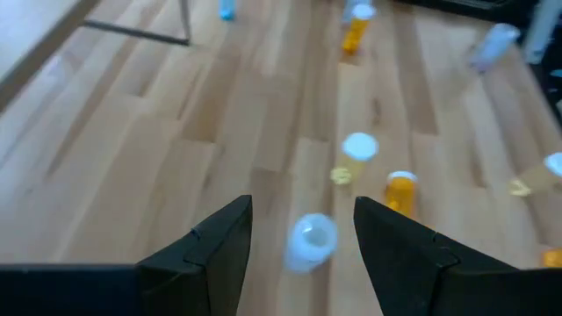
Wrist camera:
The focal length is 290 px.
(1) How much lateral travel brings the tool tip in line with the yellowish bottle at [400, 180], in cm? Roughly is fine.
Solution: 11 centimeters to the right
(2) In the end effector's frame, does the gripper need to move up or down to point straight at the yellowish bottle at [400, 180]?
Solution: Down
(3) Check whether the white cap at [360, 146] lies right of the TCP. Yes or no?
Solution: Yes
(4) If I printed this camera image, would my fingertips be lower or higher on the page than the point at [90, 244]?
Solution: Higher
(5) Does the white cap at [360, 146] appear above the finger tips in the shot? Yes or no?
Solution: Yes
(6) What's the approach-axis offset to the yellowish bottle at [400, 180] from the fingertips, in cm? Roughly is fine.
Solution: 17 centimeters
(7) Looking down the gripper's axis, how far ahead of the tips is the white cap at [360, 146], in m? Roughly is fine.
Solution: 0.14 meters
